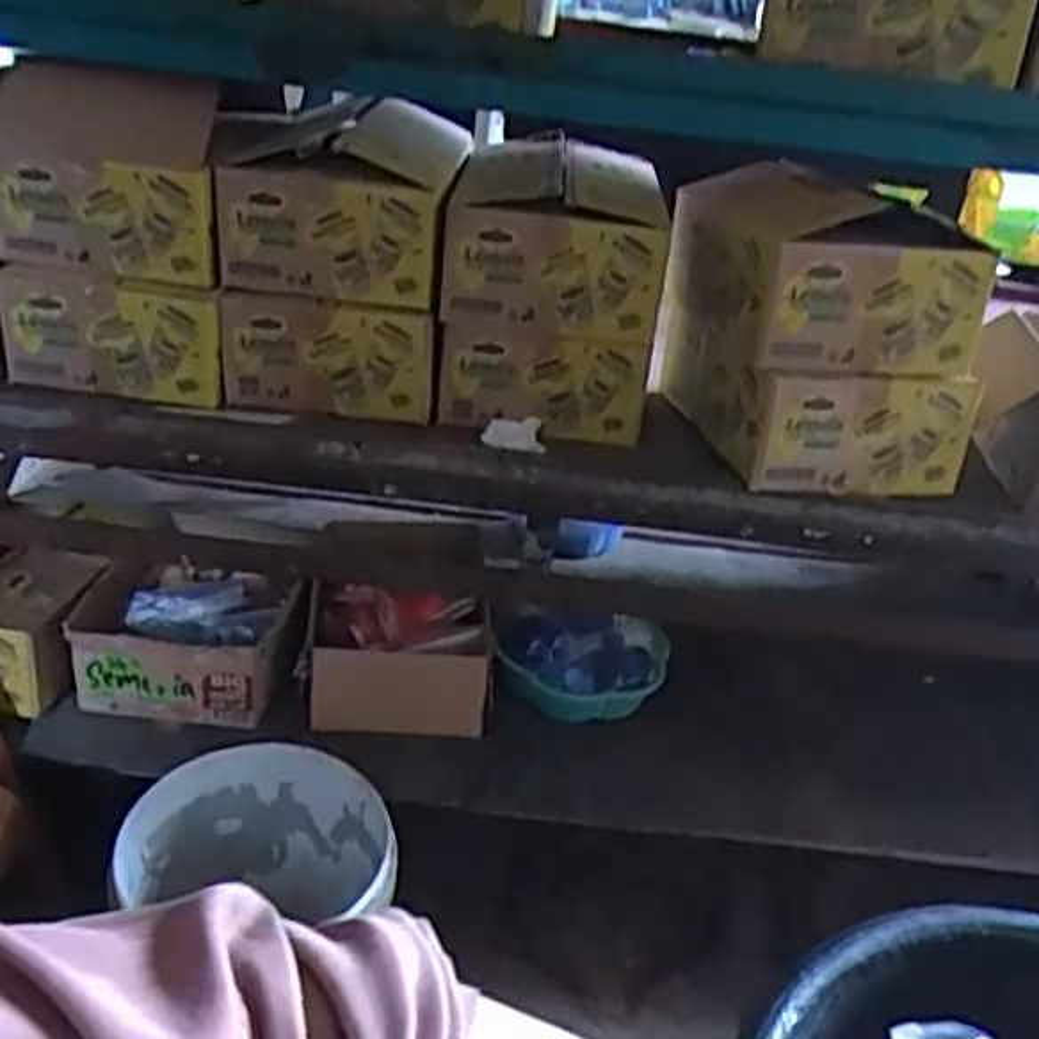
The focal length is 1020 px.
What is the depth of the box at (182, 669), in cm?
137.9
